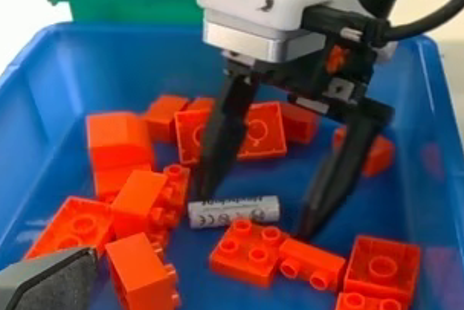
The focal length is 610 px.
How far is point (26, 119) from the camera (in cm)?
32.3
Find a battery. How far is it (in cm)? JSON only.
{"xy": [215, 213], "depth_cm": 29.6}
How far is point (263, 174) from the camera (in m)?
0.332
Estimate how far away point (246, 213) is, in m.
0.295
